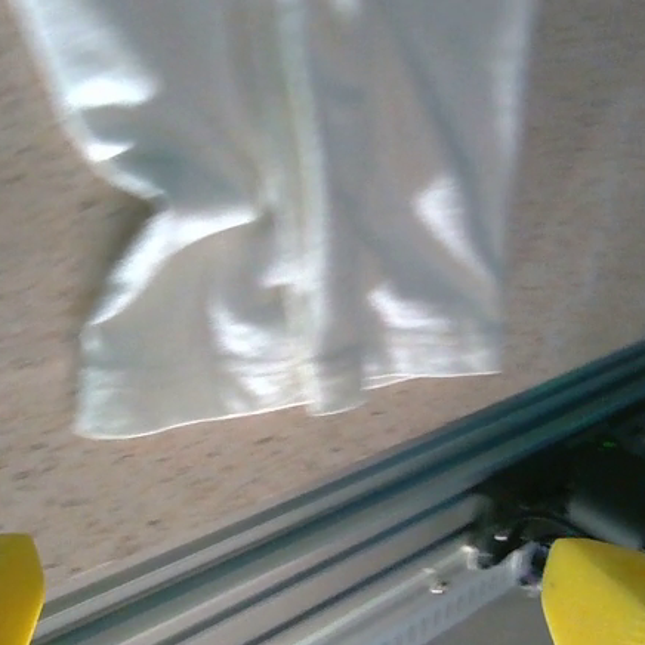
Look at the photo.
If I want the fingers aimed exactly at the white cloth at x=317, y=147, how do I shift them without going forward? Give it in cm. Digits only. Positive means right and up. 0.8, 4.6
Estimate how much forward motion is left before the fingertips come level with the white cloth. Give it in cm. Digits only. 14.4
